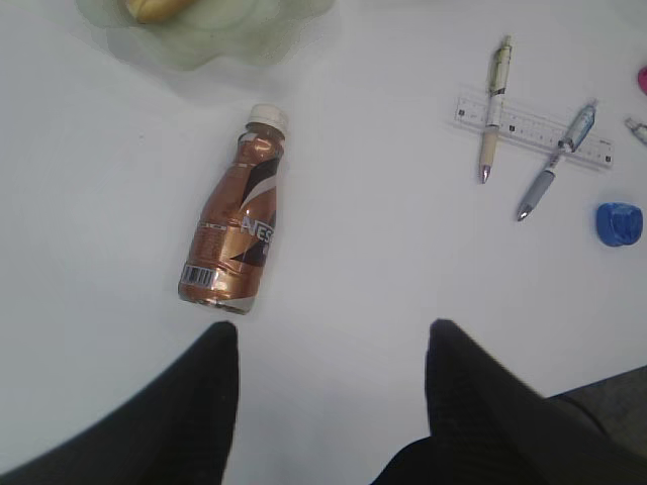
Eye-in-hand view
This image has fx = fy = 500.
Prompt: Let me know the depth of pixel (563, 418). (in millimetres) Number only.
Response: 78

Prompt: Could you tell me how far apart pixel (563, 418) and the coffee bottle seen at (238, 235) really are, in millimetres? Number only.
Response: 300

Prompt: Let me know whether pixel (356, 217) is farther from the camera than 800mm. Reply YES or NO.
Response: NO

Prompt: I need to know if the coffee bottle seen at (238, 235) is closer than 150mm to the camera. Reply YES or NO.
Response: NO

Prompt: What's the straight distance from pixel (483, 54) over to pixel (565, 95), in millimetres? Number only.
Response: 90

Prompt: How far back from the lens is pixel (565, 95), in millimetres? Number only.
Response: 488

